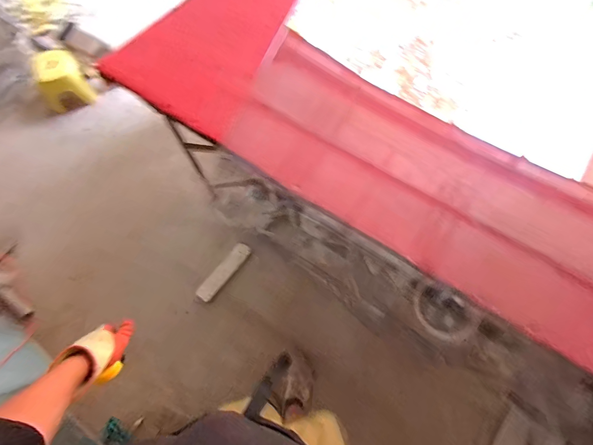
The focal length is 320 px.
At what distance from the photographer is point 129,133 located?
83.14 inches

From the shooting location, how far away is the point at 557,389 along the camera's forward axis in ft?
4.31

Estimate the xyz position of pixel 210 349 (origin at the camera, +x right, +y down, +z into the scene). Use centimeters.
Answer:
(-41.5, 61.1, 152.6)

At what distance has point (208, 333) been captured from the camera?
5.169 ft

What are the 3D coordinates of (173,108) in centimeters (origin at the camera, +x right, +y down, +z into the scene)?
(-52.6, -48.8, 135.0)

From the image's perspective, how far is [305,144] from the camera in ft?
8.30

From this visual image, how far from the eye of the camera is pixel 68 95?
80.24 inches

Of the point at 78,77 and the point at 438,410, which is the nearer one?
the point at 438,410

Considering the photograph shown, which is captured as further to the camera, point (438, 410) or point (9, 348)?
point (9, 348)

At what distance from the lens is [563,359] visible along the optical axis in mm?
1299

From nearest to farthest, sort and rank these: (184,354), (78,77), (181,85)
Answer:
(181,85)
(184,354)
(78,77)

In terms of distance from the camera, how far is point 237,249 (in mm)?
1672

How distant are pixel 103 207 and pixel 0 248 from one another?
547 mm

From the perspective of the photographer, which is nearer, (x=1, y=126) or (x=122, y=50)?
(x=122, y=50)

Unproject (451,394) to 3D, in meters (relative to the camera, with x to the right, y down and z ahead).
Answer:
(0.695, 0.774, 1.423)

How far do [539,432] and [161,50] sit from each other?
221.7 cm

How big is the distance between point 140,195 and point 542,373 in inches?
91.90

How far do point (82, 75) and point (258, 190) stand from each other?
4.925 ft

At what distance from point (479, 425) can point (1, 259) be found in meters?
2.54

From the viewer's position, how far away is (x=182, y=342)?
1.56m

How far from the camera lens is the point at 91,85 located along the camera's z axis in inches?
79.73

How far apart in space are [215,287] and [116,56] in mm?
1068

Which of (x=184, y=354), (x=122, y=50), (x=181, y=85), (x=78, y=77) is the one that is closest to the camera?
(x=122, y=50)
